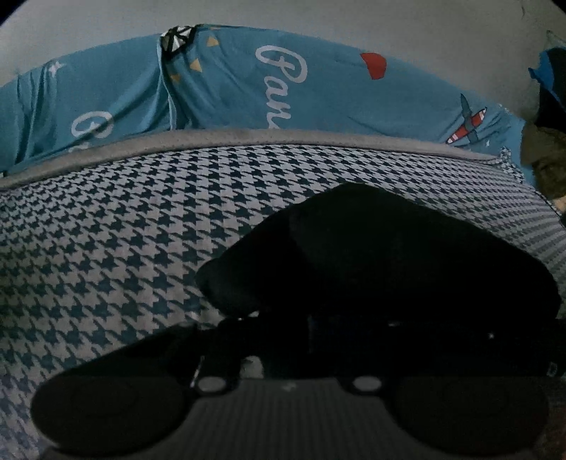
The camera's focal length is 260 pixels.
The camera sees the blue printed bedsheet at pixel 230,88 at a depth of 30.7cm.
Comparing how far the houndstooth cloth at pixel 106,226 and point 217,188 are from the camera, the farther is point 217,188.
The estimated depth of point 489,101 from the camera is 46.5cm.
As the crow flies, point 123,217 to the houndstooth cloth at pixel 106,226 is 1.9cm.
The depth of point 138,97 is 27.3cm.
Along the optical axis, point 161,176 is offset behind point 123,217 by 4.9cm.
